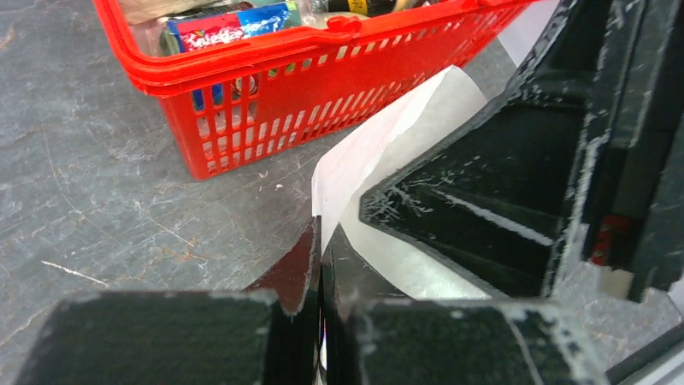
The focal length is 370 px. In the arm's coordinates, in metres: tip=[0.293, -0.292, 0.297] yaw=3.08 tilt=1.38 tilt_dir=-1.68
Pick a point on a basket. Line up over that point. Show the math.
Basket: pixel (313, 79)
Where the gripper would land: (261, 320)
Error right in the image ≈ 0.016 m
Error up in the image ≈ 0.181 m
Image right, in the arm's axes = (cos(yaw), sin(yaw)) = (cos(3.08), sin(3.08)) = (-0.998, 0.062)
Image up, in the arm's axes = (-sin(yaw), cos(yaw)) = (-0.062, -0.998)
Move = error right · image right + error up · image up = 0.016 · (-0.998, 0.062) + 0.181 · (-0.062, -0.998) = (-0.027, -0.180) m
New position = tip + move = (0.293, -0.292) + (-0.027, -0.180) = (0.266, -0.472) m
Distance to move = √((-0.027)² + (-0.180)²) = 0.182 m
Already lined up (within 0.02 m)? 0.182 ≥ 0.02, so no
